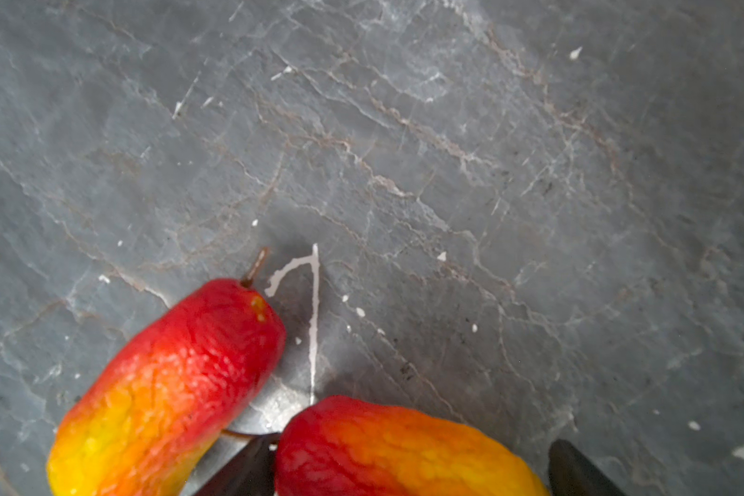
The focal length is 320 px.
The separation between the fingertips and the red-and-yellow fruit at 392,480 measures 1.0 in.
